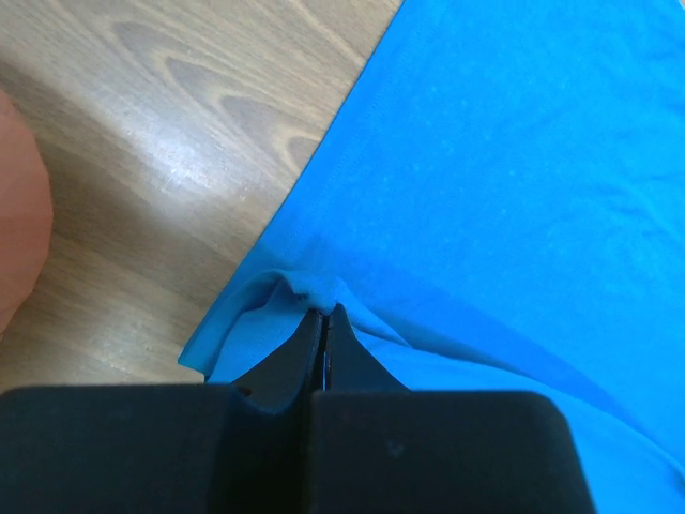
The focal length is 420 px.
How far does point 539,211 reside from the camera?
248mm

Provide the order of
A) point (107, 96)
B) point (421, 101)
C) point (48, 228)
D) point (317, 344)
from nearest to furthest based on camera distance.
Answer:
point (317, 344)
point (48, 228)
point (107, 96)
point (421, 101)

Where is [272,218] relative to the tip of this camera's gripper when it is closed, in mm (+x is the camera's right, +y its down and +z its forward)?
(-29, -40, 55)

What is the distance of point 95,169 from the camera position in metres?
0.180

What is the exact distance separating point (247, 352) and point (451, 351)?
11.4 centimetres

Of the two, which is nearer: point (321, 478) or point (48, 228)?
point (321, 478)

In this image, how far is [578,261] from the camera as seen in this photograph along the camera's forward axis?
0.260m

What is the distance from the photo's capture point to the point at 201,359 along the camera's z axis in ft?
0.658

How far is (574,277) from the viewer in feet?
0.856

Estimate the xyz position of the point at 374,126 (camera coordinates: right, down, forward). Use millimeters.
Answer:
(15, -69, 213)

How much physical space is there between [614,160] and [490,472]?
291 millimetres

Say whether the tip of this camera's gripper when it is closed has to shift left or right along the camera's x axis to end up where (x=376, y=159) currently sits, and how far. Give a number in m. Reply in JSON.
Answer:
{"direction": "right", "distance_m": 0.022}

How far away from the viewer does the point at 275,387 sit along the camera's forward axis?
3.06 inches

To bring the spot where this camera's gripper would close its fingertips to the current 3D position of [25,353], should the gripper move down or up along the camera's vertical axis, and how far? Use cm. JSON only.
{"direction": "down", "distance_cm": 2.1}

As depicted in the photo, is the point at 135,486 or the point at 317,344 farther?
the point at 317,344

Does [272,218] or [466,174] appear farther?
[466,174]

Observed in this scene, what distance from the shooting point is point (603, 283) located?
26.8cm

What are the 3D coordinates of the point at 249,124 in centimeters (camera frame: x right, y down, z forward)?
(-4.5, -6.5, 19.7)

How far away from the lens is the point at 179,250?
194mm

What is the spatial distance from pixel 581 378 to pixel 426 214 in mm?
156

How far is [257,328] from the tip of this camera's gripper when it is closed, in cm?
7.1

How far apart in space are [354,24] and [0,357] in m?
0.222

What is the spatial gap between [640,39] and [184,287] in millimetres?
304

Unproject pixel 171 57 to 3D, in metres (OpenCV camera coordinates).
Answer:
(-0.077, -0.091, 0.184)

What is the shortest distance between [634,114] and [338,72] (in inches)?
7.60

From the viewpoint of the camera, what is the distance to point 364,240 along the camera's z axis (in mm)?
218

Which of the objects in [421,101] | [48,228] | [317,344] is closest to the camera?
[317,344]
